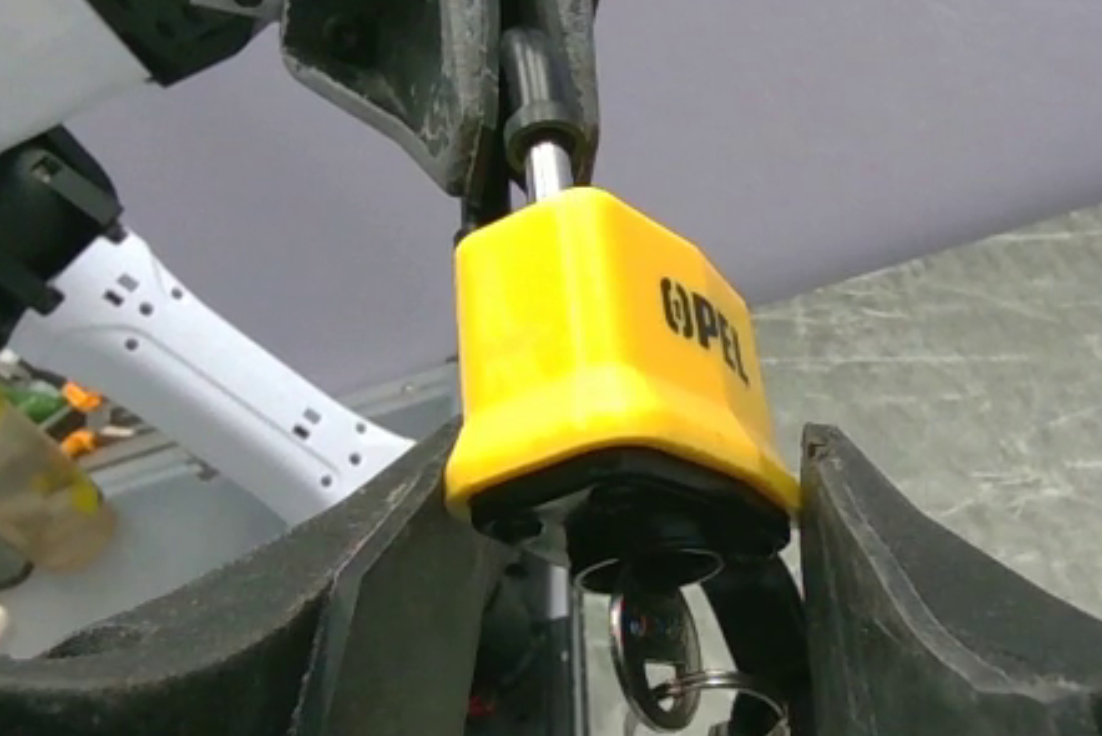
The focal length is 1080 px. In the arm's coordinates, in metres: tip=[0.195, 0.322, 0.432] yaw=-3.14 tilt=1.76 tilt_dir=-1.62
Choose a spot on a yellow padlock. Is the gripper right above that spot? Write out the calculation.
Yellow padlock: at (617, 467)
Where the gripper would land: below the picture
Gap right in the picture ~ 0.005 m
Gap up in the picture ~ -0.026 m (as if seen from straight overhead; perspective puts the point's pixel above the landing spot)
Picture right, in the arm's axes = (cos(yaw), sin(yaw)) = (cos(-3.14), sin(-3.14)) = (-1.000, -0.002)
Picture up, in the arm's axes = (-sin(yaw), cos(yaw)) = (0.002, -1.000)
Move = gap right * picture right + gap up * picture up = 0.005 * (-1.000, -0.002) + (-0.026) * (0.002, -1.000) = (-0.005, 0.026) m
Goal = tip + move = (0.195, 0.322) + (-0.005, 0.026) = (0.190, 0.348) m
Distance to move = sqrt((-0.005)**2 + 0.026**2) = 0.026 m
Lined up (within 0.02 m)? 0.026 >= 0.02, so no
